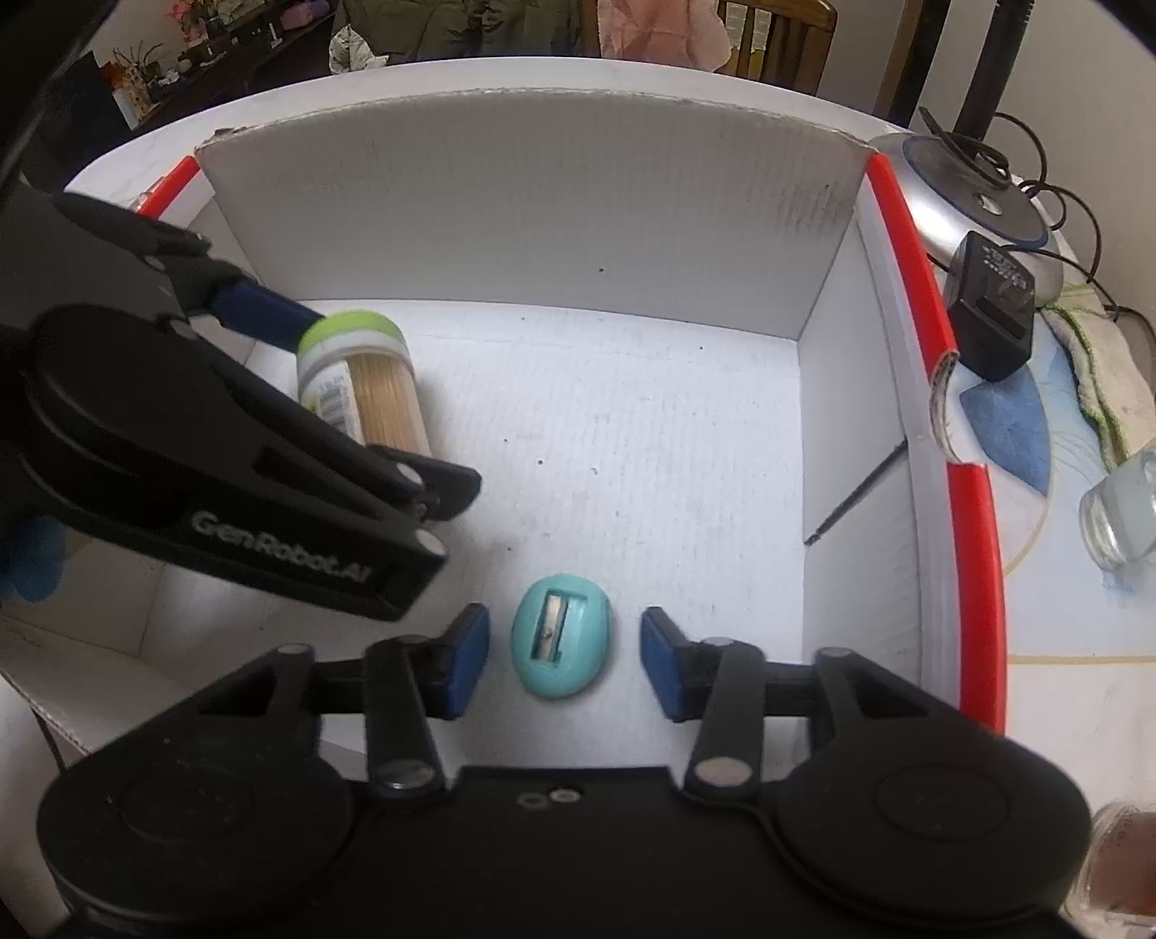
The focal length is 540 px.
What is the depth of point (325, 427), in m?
0.102
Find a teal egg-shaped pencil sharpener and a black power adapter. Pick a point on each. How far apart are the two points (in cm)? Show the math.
Teal egg-shaped pencil sharpener: pixel (563, 636), depth ~ 16.4 cm
Black power adapter: pixel (994, 318), depth ~ 19.6 cm
Offset across the image ~ 25.3 cm
Depth offset = 19.6 - 16.4 = 3.2 cm
Total distance = sqrt(offset across the image**2 + depth offset**2) = sqrt(25.3**2 + 3.2**2) = 25.5 cm
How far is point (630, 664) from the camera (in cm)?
17.8
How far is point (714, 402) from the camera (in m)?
0.218
